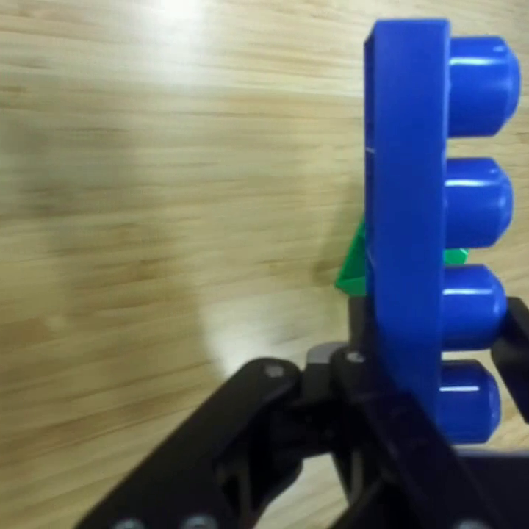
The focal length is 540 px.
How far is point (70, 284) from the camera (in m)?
0.20
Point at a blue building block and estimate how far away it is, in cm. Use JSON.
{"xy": [441, 79], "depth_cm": 12.9}
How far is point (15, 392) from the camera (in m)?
0.18
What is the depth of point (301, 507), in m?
0.24
